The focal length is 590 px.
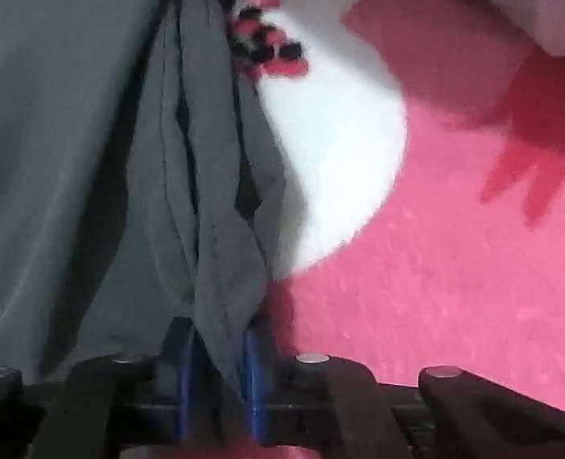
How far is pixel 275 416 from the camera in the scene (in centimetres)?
9.4

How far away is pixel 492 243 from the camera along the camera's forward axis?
0.176 metres

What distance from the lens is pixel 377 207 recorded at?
19.4 centimetres

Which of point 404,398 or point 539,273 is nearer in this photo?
point 404,398

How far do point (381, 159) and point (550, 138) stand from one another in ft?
0.195

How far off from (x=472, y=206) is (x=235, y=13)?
0.139 meters

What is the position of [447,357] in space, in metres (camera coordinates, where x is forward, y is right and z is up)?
(0.165, 0.048, -0.037)

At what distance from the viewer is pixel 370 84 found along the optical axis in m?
0.217

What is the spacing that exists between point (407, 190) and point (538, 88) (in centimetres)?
6.1

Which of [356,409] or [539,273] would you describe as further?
[539,273]

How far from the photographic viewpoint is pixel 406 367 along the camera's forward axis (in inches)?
6.62

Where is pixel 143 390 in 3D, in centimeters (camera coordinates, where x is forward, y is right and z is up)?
(9.3, -2.2, -2.6)

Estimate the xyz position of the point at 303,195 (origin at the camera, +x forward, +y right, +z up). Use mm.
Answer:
(205, 7, 12)

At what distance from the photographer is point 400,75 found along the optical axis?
214 millimetres

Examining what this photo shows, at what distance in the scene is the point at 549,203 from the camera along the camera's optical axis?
6.90 inches

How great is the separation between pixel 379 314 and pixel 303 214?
0.147 ft

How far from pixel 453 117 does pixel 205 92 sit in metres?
0.085

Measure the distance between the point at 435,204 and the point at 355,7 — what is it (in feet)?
0.321

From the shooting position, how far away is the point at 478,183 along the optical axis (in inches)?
7.34

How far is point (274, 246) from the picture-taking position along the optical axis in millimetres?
193
